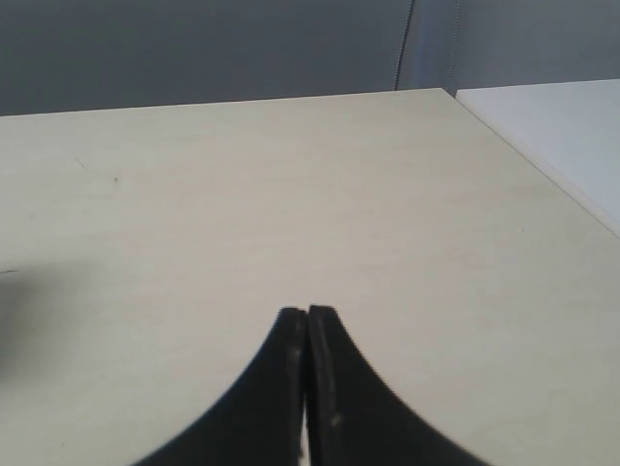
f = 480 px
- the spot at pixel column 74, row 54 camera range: 0.843 m
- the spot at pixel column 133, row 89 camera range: 0.899 m
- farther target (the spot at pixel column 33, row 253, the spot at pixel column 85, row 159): The spot at pixel column 85, row 159
